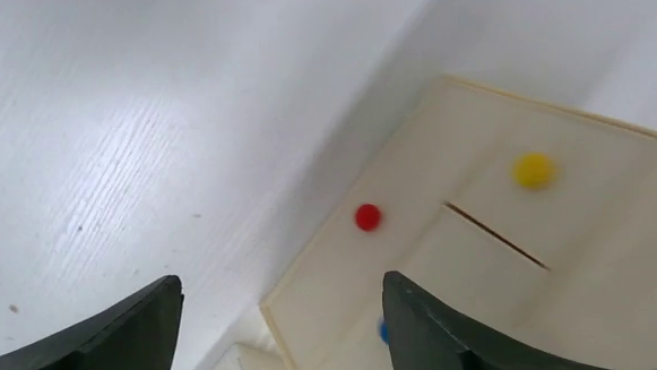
the drawer near column 597, row 157 width (real): 7.2 centimeters
the red knob near column 369, row 216 range from camera: 31.0 centimeters
the drawer near column 597, row 157 distance from viewpoint: 21.4 centimeters
